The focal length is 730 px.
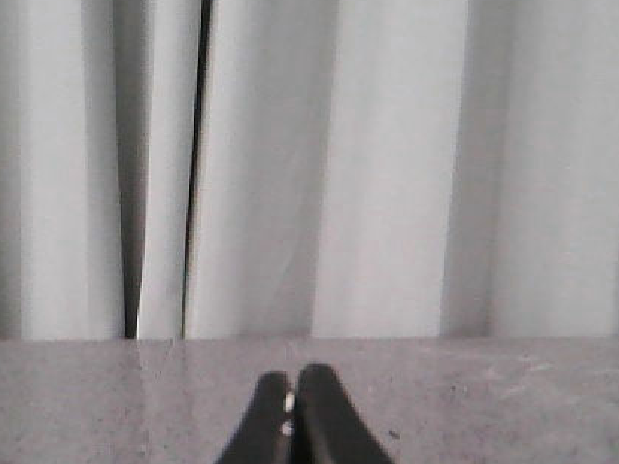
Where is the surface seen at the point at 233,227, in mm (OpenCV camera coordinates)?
(-67, -4, 648)

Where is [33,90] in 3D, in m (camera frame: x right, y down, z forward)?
(-0.234, -0.120, 0.618)

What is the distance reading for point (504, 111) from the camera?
687mm

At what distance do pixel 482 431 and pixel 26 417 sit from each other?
0.306m

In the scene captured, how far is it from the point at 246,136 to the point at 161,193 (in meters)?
0.088

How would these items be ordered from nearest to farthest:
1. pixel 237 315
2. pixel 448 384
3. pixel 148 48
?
pixel 448 384
pixel 148 48
pixel 237 315

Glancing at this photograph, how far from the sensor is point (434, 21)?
2.067 ft

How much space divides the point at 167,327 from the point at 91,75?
22.9 centimetres

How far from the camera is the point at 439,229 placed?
66.0 cm

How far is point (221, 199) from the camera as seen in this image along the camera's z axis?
637 mm

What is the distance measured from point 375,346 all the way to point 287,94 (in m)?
0.236

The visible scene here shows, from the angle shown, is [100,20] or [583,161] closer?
[100,20]

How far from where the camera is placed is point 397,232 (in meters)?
0.676

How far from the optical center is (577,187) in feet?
2.232

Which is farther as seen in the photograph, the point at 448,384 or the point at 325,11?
the point at 325,11

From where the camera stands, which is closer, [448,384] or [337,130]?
[448,384]

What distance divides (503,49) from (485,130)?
0.074 metres

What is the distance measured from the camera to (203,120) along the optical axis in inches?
24.85

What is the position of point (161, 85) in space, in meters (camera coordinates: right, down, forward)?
(-0.124, -0.123, 0.612)

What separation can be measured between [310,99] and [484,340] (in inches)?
10.57

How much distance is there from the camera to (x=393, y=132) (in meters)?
0.661

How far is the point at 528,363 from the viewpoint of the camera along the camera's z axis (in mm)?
620

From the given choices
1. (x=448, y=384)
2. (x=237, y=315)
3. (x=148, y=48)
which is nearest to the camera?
(x=448, y=384)
